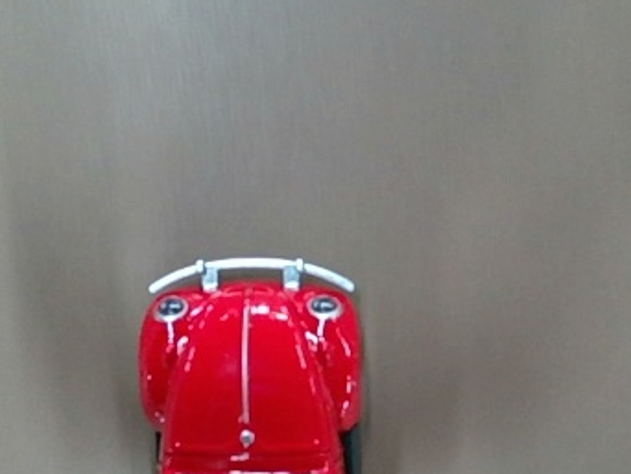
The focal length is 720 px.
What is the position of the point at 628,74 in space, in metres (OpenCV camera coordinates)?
(0.067, -0.035, 0.157)

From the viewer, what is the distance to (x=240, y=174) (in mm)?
155

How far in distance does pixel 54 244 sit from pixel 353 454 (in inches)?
3.15

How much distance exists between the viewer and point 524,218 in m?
0.157

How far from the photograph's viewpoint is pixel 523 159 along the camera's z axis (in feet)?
0.515

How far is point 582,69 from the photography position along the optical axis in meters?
0.157

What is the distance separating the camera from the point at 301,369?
5.37 inches

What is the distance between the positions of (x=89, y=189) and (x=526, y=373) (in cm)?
10.4

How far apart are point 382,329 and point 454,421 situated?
27 millimetres

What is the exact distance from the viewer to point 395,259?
0.156m

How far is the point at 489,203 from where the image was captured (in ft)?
0.515

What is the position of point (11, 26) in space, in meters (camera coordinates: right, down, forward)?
(-0.064, -0.044, 0.153)

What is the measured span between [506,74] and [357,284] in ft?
0.180

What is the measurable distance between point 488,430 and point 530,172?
0.189 feet

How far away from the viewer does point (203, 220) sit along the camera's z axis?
0.508 feet

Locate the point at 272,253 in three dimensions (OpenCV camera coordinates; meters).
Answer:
(-0.009, 0.004, 0.156)

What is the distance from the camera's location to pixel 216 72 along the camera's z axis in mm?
154

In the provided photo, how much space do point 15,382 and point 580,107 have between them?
0.137 m
